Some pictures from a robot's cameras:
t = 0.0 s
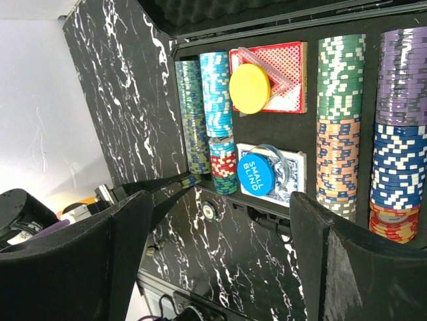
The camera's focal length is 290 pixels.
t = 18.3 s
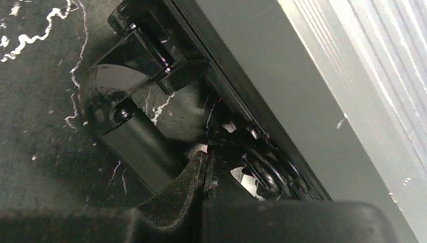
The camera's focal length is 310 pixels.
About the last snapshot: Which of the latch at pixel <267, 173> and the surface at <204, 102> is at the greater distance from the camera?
The surface at <204, 102>
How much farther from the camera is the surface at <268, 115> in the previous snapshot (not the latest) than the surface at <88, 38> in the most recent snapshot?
0.167 metres
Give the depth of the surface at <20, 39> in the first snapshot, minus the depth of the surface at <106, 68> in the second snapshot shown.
0.627 metres
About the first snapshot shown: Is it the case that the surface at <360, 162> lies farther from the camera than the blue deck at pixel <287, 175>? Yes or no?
No
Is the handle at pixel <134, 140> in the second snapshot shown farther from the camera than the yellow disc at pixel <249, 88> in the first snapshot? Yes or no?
No
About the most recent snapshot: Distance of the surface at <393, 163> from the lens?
0.076 metres
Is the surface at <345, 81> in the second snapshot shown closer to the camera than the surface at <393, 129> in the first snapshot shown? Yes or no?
Yes
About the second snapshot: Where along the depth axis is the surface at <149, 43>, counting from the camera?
0.107 metres
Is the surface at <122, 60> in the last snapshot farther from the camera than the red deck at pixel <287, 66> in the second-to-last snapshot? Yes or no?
No
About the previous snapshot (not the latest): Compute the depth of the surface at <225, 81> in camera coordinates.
0.339 metres
